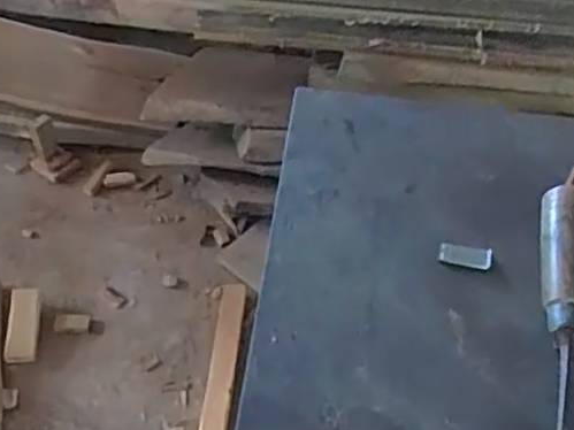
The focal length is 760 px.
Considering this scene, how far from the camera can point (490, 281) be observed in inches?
20.28

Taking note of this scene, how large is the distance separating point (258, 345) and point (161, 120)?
41.06 inches

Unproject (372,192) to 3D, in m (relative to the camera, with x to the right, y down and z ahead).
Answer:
(0.064, -0.017, 0.572)

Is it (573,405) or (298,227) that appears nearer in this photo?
(573,405)

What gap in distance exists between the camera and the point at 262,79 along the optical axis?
5.012 feet

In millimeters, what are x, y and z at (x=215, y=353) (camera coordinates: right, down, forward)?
(-122, 237, 1281)

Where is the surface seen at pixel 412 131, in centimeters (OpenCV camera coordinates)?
(10.1, -6.7, 61.6)

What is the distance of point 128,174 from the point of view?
1.510 metres

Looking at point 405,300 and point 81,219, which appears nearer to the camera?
point 405,300

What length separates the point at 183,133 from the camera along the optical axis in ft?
4.820

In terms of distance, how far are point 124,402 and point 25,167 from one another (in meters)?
0.588

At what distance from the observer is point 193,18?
140.1cm

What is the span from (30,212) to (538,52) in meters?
0.990

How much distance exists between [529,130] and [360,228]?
0.172m

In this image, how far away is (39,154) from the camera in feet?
5.034

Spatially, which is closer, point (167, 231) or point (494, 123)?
point (494, 123)

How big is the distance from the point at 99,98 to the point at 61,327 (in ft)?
1.657

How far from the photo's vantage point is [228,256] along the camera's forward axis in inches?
55.14

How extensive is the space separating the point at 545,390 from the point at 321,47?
3.390 feet

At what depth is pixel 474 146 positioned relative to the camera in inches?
23.50

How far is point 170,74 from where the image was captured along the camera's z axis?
5.182 ft

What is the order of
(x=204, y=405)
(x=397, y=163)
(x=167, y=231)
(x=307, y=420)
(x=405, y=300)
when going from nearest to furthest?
(x=307, y=420) < (x=405, y=300) < (x=397, y=163) < (x=204, y=405) < (x=167, y=231)

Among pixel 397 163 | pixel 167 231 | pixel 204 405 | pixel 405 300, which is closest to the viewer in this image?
pixel 405 300
